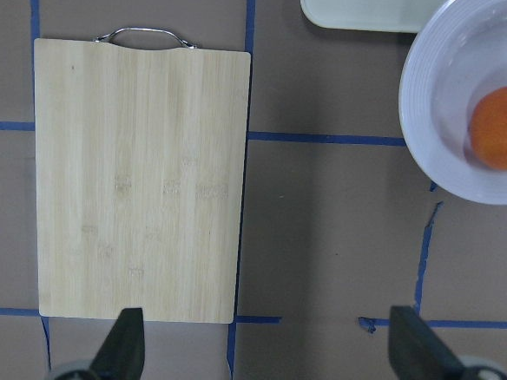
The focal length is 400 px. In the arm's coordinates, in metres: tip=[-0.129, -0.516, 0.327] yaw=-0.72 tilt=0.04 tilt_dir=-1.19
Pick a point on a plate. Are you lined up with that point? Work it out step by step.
Plate: at (456, 63)
Where the gripper would land: (233, 186)
Offset right in the picture ~ 0.228 m
Offset up in the picture ~ 0.131 m
Picture right, in the arm's axes = (cos(yaw), sin(yaw)) = (cos(-0.72), sin(-0.72)) = (0.752, -0.659)
Picture up, in the arm's axes = (-sin(yaw), cos(yaw)) = (0.659, 0.752)
Move = offset right * picture right + offset up * picture up = 0.228 * (0.752, -0.659) + 0.131 * (0.659, 0.752) = (0.258, -0.052) m
Goal = tip + move = (-0.129, -0.516) + (0.258, -0.052) = (0.129, -0.568) m
Length of the move = sqrt(0.258**2 + (-0.052)**2) = 0.263 m
Lined up (within 0.02 m)? 0.263 >= 0.02, so no
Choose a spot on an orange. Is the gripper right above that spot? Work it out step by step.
Orange: at (488, 121)
Where the gripper would land: (233, 186)
Offset right in the picture ~ 0.252 m
Offset up in the picture ~ 0.072 m
Picture right, in the arm's axes = (cos(yaw), sin(yaw)) = (cos(-0.72), sin(-0.72)) = (0.752, -0.659)
Picture up, in the arm's axes = (-sin(yaw), cos(yaw)) = (0.659, 0.752)
Move = offset right * picture right + offset up * picture up = 0.252 * (0.752, -0.659) + 0.072 * (0.659, 0.752) = (0.237, -0.112) m
Goal = tip + move = (-0.129, -0.516) + (0.237, -0.112) = (0.108, -0.628) m
Length of the move = sqrt(0.237**2 + (-0.112)**2) = 0.262 m
Lined up (within 0.02 m)? 0.262 >= 0.02, so no
